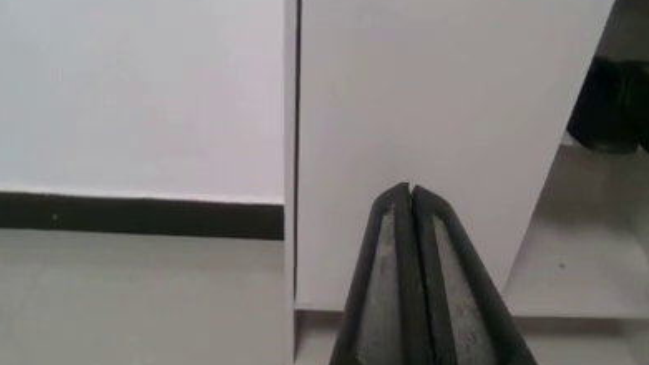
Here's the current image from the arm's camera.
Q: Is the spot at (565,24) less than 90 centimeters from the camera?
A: Yes
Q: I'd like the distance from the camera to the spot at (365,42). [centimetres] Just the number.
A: 47.1
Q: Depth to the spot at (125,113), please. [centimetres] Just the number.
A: 82.8
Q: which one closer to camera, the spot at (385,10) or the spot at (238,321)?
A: spot at (385,10)
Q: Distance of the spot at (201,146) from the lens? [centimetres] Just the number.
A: 85.9
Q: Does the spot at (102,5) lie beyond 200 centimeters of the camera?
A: No
